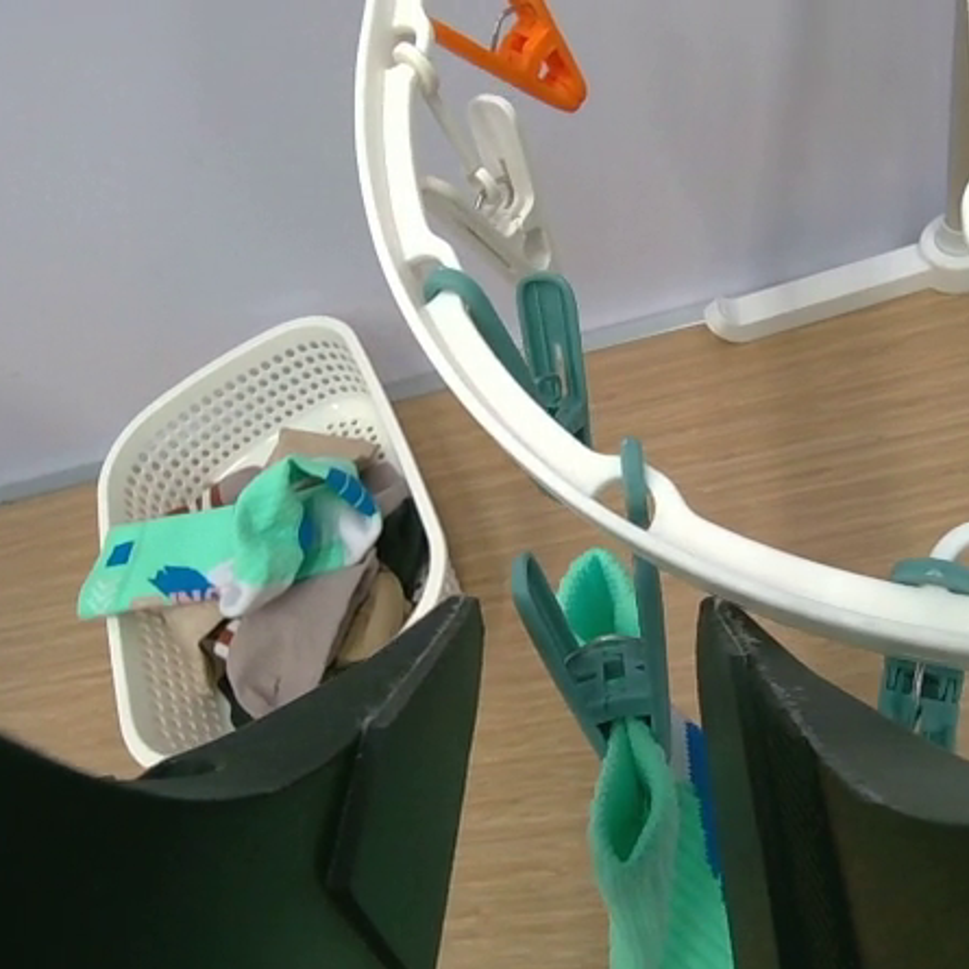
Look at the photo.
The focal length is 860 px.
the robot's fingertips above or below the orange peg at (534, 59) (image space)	below
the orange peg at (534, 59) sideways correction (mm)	left by 18
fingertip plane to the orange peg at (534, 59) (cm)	18.0
